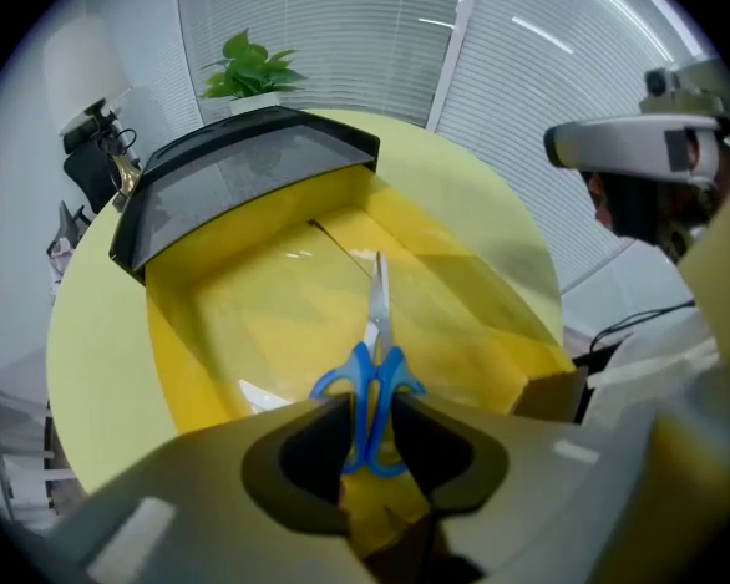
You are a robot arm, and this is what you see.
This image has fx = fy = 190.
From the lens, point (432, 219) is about 0.136 m away.
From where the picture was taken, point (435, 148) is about 0.350 m away.
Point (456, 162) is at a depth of 0.322 m.
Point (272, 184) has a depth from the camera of 0.111 m.
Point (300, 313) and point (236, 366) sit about 0.056 m from each other.
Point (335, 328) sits 0.123 m from the camera.
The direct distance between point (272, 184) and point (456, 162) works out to 0.380 m.
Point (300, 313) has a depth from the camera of 0.126 m.
